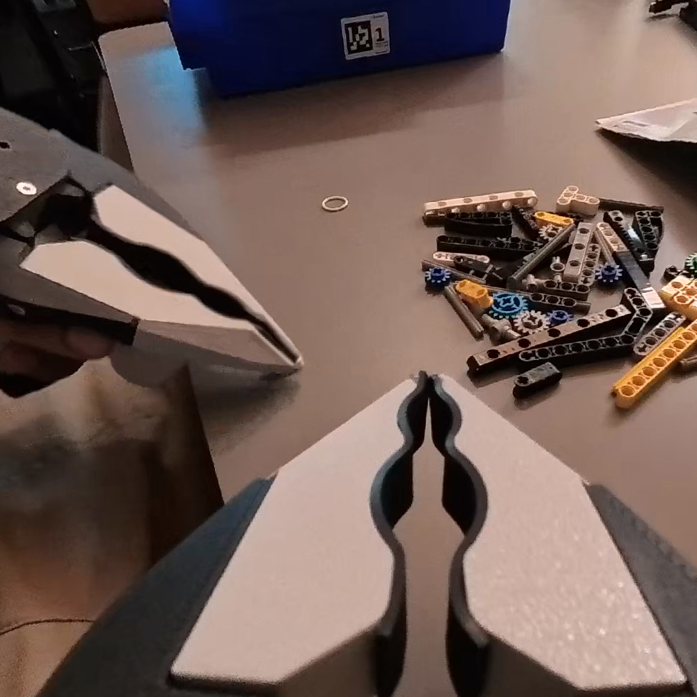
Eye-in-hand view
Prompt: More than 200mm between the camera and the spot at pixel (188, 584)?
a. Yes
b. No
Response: b. No

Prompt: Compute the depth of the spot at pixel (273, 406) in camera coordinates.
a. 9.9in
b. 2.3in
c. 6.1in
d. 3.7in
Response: a. 9.9in

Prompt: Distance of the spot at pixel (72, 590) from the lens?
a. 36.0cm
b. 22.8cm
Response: b. 22.8cm

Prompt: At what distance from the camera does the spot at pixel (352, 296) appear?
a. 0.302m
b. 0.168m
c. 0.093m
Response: a. 0.302m

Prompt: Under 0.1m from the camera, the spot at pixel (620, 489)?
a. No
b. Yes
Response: a. No

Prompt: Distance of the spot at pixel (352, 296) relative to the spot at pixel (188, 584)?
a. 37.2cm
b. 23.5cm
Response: b. 23.5cm

